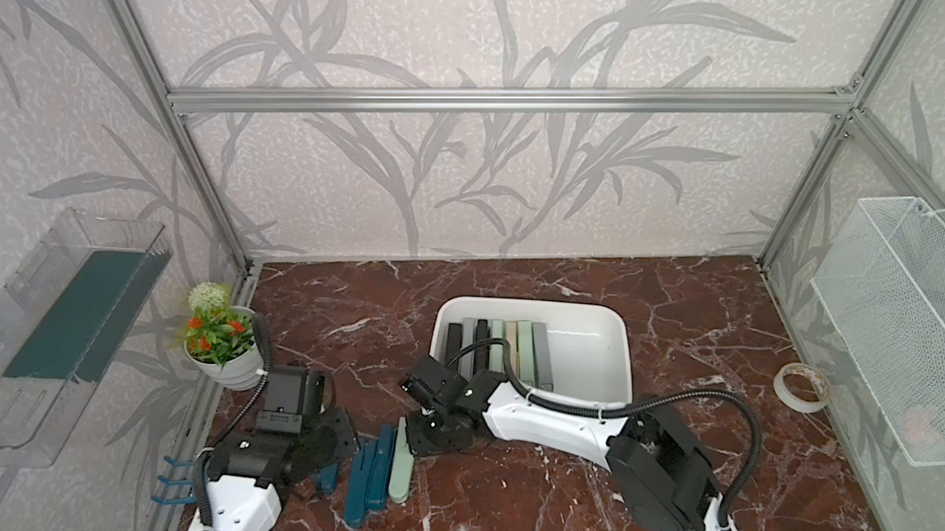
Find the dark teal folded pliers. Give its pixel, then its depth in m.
(367, 461), 0.912 m
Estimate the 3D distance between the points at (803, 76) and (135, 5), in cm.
109.4
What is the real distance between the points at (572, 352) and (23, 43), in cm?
92.3
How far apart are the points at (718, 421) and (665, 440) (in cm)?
44.6
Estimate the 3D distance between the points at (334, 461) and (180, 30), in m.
0.726
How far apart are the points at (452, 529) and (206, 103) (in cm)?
82.4
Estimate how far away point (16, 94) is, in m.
0.677
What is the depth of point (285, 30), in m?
0.887
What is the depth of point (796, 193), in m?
1.121
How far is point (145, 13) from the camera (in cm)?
85.9
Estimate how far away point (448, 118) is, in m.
1.016
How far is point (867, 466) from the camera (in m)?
0.968
